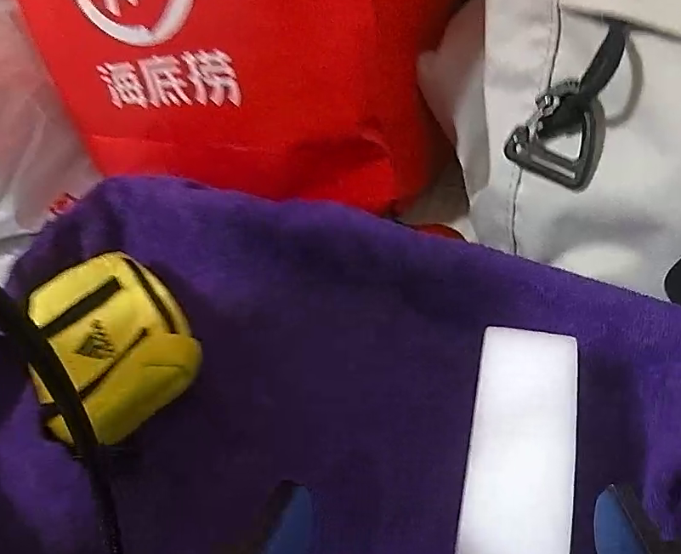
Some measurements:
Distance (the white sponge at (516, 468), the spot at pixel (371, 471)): 7.1cm
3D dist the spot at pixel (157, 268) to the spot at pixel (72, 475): 11.5cm
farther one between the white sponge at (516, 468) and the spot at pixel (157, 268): The spot at pixel (157, 268)
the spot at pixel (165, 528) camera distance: 18.2cm
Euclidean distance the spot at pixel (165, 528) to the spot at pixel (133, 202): 17.6cm
